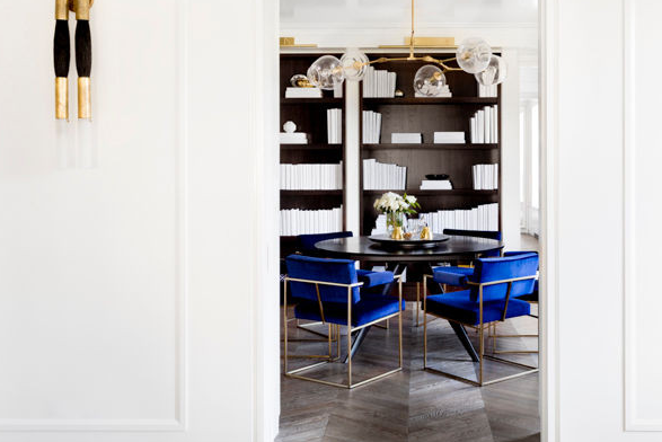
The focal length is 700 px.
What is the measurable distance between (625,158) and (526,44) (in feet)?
12.7

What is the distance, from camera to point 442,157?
6.59m

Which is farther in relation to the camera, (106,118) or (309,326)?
(309,326)

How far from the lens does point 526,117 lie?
10.4 metres

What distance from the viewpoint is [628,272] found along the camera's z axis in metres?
2.76

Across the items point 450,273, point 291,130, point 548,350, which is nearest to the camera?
point 548,350

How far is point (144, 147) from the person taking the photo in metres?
2.97

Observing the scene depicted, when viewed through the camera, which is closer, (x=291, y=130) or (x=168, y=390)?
(x=168, y=390)

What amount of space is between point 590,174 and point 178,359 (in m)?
1.85

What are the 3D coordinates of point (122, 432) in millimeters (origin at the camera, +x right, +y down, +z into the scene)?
(-840, 856, 3070)

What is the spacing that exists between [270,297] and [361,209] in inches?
139

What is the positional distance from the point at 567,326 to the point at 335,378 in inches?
70.8

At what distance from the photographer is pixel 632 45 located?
268 centimetres

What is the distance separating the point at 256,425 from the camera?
301 centimetres

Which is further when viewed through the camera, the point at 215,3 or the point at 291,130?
the point at 291,130

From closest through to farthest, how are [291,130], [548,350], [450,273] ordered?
[548,350], [450,273], [291,130]

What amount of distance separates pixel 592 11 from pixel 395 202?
2.30 m

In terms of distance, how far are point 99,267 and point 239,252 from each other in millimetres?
576

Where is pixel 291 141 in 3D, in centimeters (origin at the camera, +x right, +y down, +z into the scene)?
(-35, -73, 646)

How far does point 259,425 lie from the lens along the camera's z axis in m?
3.00

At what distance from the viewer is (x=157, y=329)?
9.91 feet

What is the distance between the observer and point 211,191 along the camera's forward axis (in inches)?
116

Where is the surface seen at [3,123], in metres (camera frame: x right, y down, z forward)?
(-1.33, -0.41, 3.04)
